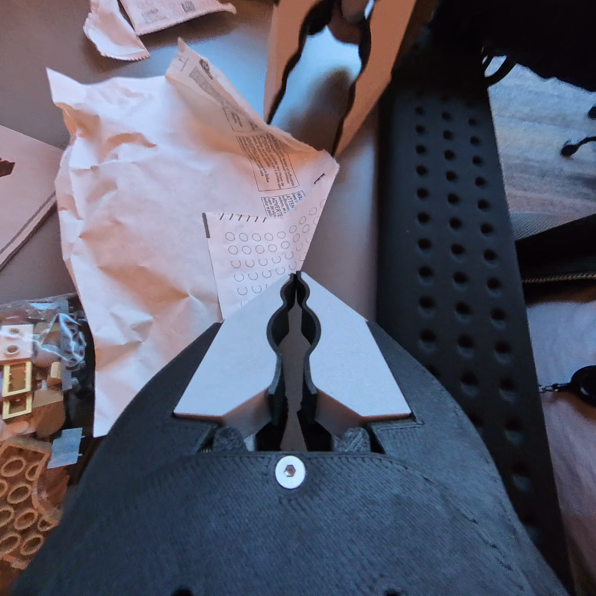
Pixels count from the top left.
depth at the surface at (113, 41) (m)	0.23
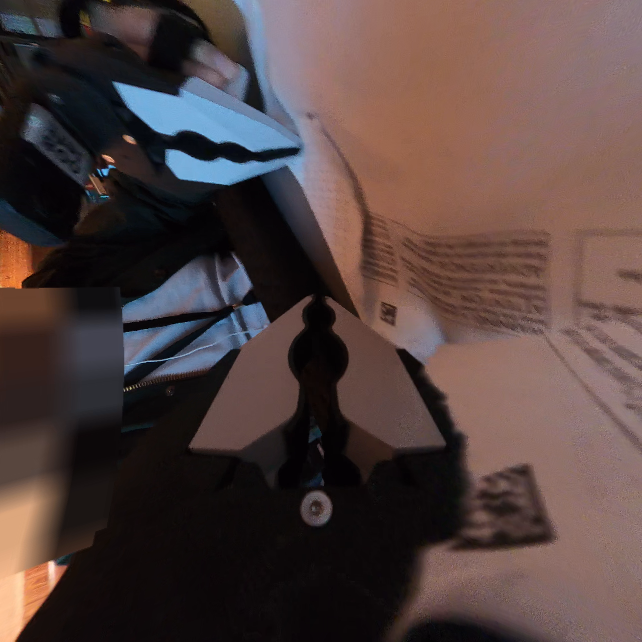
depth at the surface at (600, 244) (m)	0.06
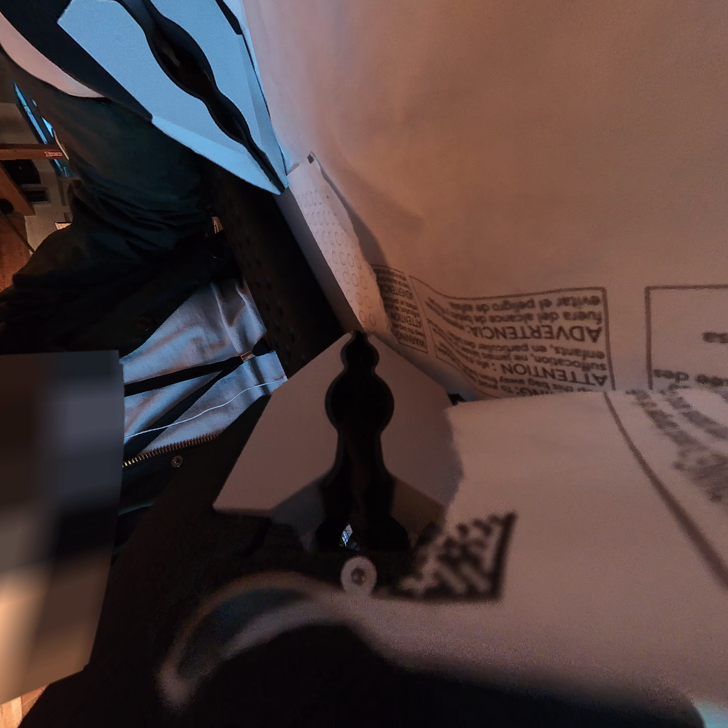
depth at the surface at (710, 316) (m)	0.04
